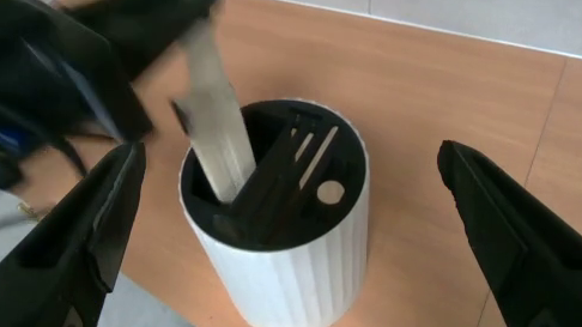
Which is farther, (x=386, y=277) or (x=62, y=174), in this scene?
(x=62, y=174)

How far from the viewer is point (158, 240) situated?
0.50 meters

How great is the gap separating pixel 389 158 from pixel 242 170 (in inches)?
12.13

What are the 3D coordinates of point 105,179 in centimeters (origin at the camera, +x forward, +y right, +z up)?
(10.0, -4.9, -0.4)

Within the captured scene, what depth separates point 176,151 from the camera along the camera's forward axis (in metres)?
0.59

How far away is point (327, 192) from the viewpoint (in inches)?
11.37

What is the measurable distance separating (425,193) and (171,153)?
1.199 ft

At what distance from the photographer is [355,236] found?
0.31 metres

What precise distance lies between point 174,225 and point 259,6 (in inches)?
20.68

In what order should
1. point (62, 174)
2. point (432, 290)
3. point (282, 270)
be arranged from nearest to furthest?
point (282, 270) → point (432, 290) → point (62, 174)

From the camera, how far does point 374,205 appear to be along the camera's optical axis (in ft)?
1.65

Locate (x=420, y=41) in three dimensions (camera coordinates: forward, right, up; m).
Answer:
(0.680, 0.221, 0.209)

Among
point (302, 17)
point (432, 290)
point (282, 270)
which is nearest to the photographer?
point (282, 270)

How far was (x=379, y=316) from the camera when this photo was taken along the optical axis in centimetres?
41.7

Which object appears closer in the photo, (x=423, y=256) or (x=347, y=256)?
(x=347, y=256)

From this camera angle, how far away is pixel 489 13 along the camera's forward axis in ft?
2.02

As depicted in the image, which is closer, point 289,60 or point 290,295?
point 290,295

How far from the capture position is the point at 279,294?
1.030 feet

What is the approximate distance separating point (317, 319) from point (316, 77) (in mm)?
425

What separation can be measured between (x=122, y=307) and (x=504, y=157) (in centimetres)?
117.5

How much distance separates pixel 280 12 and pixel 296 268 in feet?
2.13

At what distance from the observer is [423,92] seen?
0.63 metres

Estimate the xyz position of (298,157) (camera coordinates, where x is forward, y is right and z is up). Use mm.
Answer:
(310, 6, 5)
